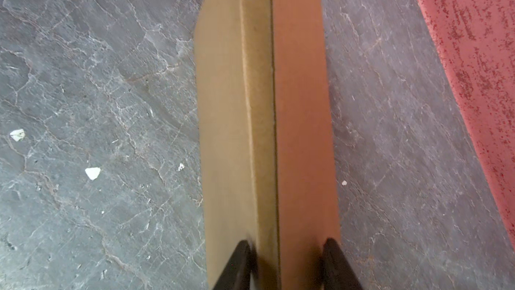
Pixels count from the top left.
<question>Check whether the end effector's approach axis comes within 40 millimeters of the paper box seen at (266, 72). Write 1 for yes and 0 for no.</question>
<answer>0</answer>
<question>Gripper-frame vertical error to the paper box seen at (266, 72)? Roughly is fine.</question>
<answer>6 centimeters up</answer>
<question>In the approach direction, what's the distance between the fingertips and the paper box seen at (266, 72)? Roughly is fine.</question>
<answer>3 centimeters</answer>
